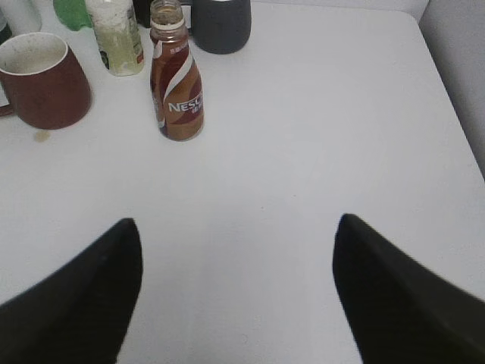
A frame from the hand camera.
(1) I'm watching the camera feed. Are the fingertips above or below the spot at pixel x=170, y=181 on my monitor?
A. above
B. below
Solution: B. below
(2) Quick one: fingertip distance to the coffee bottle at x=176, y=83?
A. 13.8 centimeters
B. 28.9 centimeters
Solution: B. 28.9 centimeters
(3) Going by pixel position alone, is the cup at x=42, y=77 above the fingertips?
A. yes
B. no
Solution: A. yes
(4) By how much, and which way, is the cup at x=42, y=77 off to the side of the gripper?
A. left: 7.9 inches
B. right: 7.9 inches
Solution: A. left: 7.9 inches
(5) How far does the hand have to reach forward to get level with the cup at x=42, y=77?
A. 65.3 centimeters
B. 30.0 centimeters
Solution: B. 30.0 centimeters
